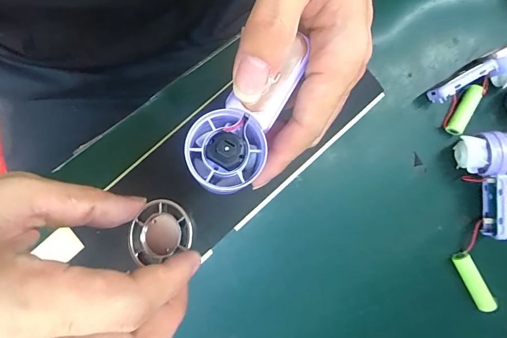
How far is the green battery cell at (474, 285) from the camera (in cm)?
29.2
